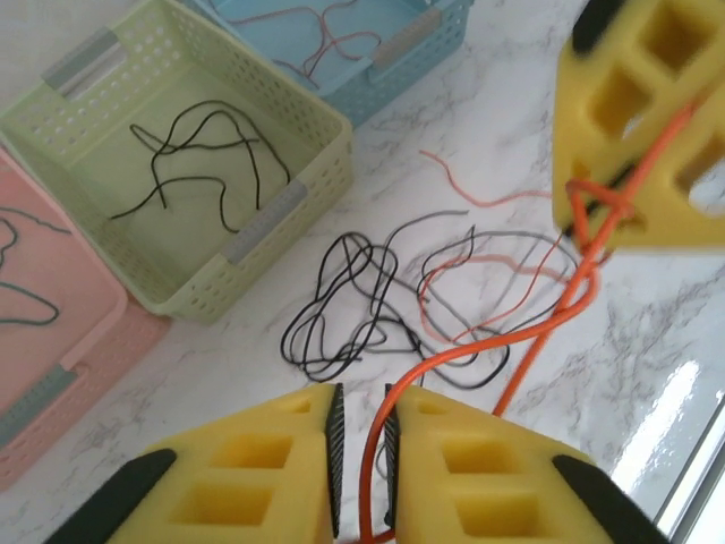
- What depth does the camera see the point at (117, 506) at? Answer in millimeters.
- Around 53 millimeters.
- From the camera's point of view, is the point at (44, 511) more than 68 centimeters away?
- no
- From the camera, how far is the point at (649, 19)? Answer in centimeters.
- Looks like 7.0 centimeters.
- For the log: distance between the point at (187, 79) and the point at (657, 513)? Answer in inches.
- 23.3 inches or so.
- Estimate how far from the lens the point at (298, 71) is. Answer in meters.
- Depth: 0.485 meters.
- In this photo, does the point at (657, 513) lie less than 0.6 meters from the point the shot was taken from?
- yes
